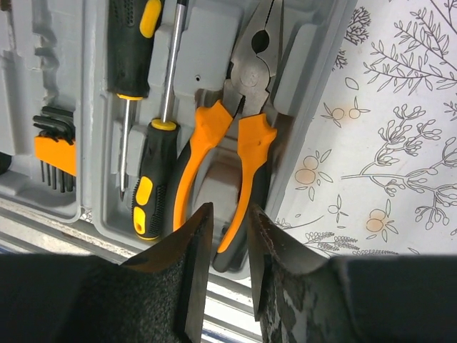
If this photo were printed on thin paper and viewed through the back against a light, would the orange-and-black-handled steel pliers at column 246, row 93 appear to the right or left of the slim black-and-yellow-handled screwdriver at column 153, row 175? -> left
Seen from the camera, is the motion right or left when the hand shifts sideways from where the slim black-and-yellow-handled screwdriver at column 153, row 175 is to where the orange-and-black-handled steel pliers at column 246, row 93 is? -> right
